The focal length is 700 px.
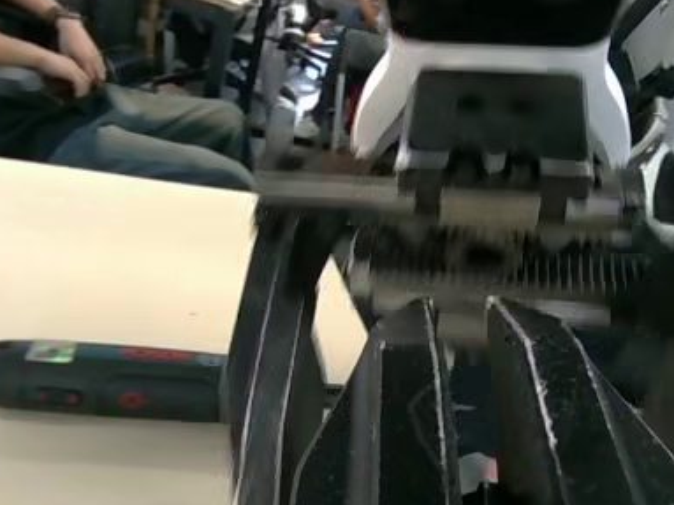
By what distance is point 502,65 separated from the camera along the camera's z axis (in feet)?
0.39

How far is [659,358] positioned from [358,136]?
0.07 metres

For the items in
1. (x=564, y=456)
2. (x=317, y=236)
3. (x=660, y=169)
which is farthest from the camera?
(x=660, y=169)

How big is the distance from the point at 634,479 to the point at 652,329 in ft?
0.23

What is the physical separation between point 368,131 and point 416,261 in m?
0.03

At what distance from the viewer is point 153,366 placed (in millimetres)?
370

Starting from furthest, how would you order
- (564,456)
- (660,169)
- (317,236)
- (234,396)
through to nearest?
1. (660,169)
2. (317,236)
3. (234,396)
4. (564,456)

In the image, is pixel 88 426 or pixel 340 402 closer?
pixel 340 402

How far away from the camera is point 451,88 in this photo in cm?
11.8

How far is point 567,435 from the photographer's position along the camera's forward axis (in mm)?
61

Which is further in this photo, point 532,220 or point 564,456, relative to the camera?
point 532,220

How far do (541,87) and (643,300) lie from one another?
4.3 cm

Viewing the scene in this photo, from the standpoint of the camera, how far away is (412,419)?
64 mm

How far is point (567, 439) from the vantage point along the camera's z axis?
61 mm

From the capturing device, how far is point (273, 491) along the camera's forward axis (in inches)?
3.76

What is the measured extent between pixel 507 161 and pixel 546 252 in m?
0.02

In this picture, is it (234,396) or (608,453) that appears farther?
(234,396)

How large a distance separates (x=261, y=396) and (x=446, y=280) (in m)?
0.04

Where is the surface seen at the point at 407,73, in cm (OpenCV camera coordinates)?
(1.3, -3.2, 12.5)

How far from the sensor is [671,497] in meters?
0.06

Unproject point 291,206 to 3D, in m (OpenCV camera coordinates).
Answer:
(-0.008, -0.008, 0.125)

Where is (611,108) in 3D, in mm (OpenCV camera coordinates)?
(50, -26, 123)

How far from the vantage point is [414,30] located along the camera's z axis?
0.401 ft
